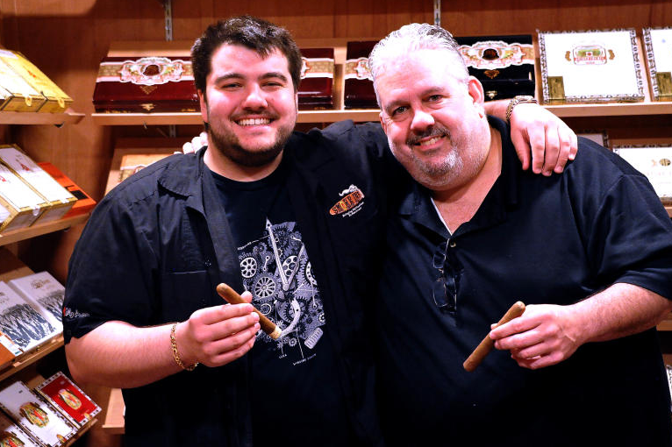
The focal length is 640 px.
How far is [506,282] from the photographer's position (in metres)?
1.55

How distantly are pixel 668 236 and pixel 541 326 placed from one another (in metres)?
0.40

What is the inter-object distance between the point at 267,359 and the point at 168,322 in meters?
0.26

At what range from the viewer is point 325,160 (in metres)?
1.80

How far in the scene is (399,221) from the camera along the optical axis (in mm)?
1781

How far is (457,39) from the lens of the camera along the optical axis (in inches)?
112

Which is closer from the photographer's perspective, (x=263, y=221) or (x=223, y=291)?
(x=223, y=291)

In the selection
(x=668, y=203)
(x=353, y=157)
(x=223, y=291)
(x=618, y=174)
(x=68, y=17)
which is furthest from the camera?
(x=68, y=17)

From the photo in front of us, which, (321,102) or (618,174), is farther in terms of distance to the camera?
(321,102)

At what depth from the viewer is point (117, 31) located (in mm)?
3288

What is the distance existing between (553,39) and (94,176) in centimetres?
239

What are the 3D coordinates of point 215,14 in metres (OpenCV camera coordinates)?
(-0.60, -1.04, 3.20)

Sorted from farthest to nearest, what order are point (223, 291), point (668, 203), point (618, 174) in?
point (668, 203), point (618, 174), point (223, 291)

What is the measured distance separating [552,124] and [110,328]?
1.22 metres

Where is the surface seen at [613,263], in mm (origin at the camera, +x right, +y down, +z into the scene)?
(653, 94, 1472)

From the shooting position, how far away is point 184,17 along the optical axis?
322cm

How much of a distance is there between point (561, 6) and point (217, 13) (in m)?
1.68

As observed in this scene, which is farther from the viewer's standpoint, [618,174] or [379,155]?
[379,155]

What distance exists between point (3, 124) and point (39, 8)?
0.63m

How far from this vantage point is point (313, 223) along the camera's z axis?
66.9 inches

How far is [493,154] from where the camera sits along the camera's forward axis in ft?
5.67

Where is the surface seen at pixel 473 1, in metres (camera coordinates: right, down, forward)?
(0.66, -1.08, 3.05)

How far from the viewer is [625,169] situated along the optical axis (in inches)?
61.8
